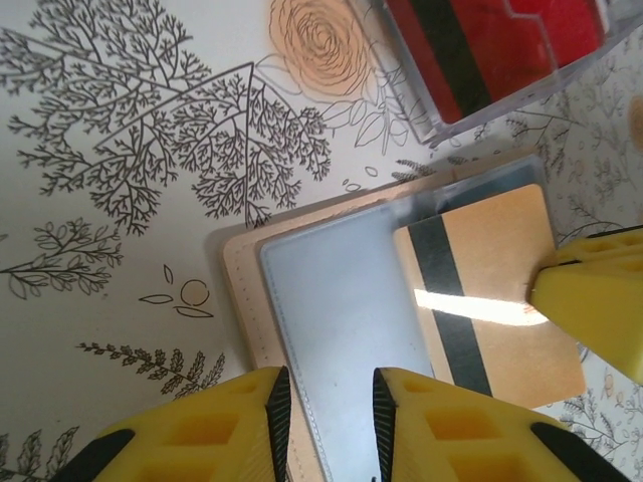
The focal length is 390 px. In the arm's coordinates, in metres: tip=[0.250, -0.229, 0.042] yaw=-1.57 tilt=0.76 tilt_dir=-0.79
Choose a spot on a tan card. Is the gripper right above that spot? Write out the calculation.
Tan card: pixel (492, 261)
Spot straight below the gripper: (278, 360)
Error right in the picture ≈ 0.075 m
Error up in the picture ≈ 0.028 m
Picture right, in the arm's axes = (cos(yaw), sin(yaw)) = (cos(-1.57), sin(-1.57)) = (0.001, -1.000)
Picture up, in the arm's axes = (-sin(yaw), cos(yaw)) = (1.000, 0.001)
Move = error right · picture right + error up · picture up = 0.075 · (0.001, -1.000) + 0.028 · (1.000, 0.001) = (0.028, -0.075) m
Goal = tip + move = (0.250, -0.229) + (0.028, -0.075) = (0.278, -0.304) m
Length of the move = √(0.028² + (-0.075)²) = 0.080 m
Lined up (within 0.02 m)? 0.080 ≥ 0.02, so no
